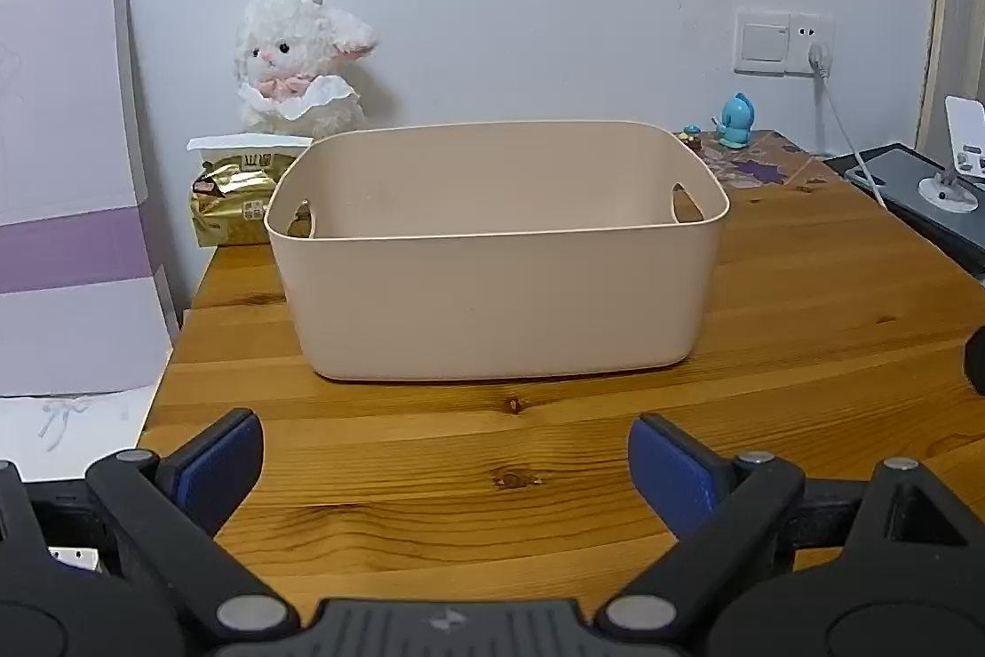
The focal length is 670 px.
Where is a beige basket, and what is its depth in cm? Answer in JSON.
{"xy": [501, 296], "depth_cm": 39.7}
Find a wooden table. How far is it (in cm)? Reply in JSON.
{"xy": [535, 446], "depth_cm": 39.2}
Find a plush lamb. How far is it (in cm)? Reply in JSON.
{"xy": [294, 62], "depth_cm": 68.2}
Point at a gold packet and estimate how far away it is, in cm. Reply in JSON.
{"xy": [234, 205], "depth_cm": 63.2}
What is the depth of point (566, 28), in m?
0.806
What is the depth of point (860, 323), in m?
0.470
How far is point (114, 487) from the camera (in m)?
0.085
